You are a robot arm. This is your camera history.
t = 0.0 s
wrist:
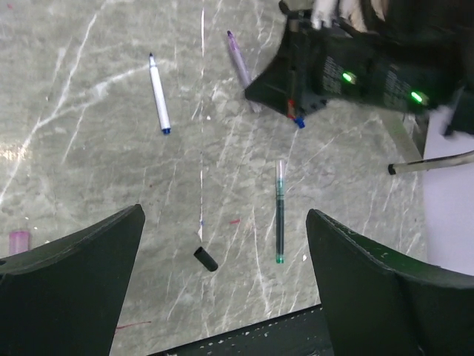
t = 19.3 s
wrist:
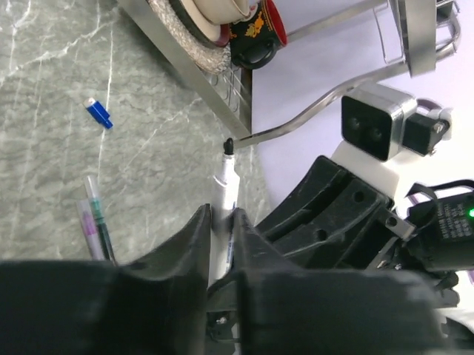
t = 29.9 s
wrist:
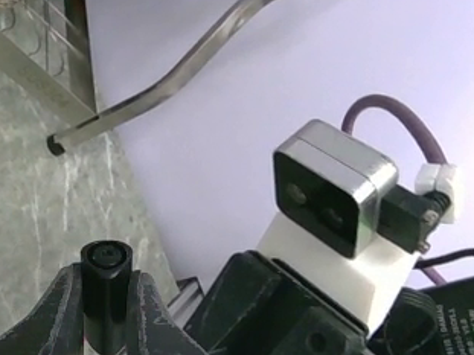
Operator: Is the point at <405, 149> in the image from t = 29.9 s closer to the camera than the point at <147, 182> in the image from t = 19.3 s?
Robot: No
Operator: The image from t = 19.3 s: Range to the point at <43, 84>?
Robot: Around 29.8 cm
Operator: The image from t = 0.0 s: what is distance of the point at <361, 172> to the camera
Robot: Around 53.3 cm
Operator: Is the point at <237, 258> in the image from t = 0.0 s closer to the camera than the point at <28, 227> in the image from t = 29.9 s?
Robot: Yes
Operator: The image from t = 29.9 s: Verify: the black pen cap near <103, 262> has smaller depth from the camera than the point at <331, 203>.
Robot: Yes
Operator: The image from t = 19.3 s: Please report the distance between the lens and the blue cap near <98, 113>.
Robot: Around 33.7 cm
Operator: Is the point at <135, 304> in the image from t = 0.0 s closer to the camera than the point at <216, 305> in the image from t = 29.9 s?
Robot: No
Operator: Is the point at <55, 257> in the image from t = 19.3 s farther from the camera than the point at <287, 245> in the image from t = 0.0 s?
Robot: No
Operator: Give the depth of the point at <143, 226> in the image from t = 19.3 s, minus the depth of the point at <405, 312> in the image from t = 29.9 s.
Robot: 9.0 cm
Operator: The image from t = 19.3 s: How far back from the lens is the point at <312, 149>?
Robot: Around 72.0 cm
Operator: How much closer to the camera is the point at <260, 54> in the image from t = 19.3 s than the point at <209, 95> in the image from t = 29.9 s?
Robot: 19.0 cm
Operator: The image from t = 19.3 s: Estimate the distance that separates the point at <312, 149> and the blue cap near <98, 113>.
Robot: Around 51.8 cm
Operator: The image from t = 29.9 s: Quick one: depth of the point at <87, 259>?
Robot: Around 13.4 cm
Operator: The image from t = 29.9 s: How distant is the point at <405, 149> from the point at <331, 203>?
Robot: Around 51.9 cm
